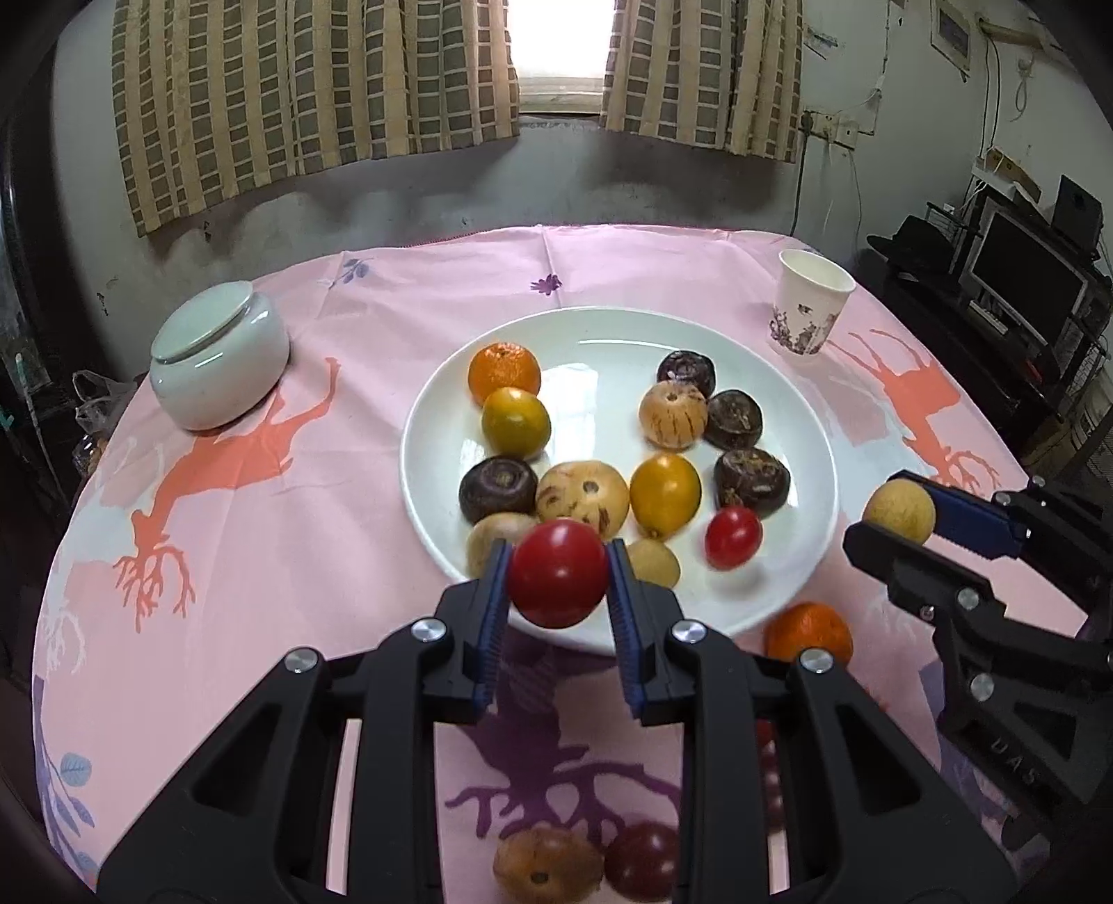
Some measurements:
Relative to the paper cup, is the red cherry tomato at (558, 576) closer to or farther from the camera?
closer
The spot occupied by the tan round fruit at (585, 491) is where the red cherry tomato at (558, 576) needs to end up; what move in the camera's left/right, up/down and forward/back directions gets it there? In m, please. Round it. Count left and up and forward as positive.
-0.01, 0.01, 0.10
would the white plate at (600, 356) travel farther from the camera or closer to it on its way to the red cherry tomato at (558, 576)?
closer
To drag the red cherry tomato at (558, 576) across to the white plate at (600, 356), does it go up or down in the image?
up
If the robot picked up the paper cup, would it need to carry it left or right to reach the tan round fruit at (585, 491)?
left
Judging by the image, which way, down or up, should the paper cup go to reach the tan round fruit at (585, 491)?
down
